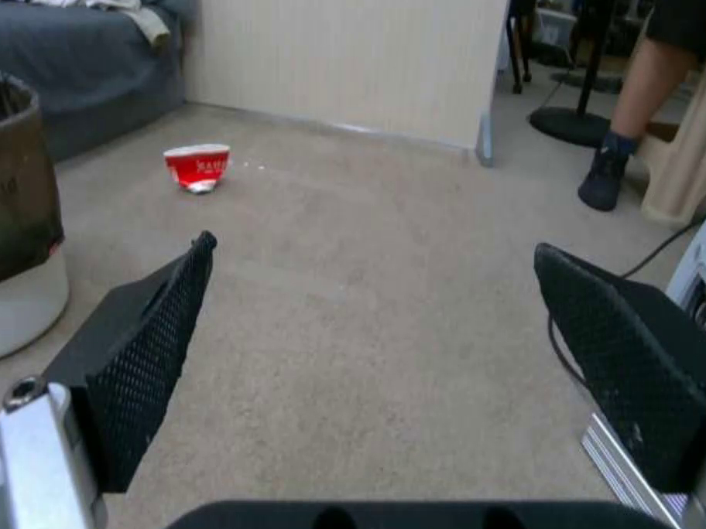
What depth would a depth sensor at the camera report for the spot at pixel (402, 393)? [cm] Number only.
54.3
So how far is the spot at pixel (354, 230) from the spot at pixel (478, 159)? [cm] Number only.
64.9
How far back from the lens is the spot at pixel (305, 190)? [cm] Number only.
103.3
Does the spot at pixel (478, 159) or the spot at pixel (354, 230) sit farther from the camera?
spot at pixel (478, 159)
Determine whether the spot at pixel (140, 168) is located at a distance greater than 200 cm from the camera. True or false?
False
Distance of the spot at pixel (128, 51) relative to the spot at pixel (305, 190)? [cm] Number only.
66.0
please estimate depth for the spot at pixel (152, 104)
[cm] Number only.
130.7
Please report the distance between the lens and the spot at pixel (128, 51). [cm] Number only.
113.6
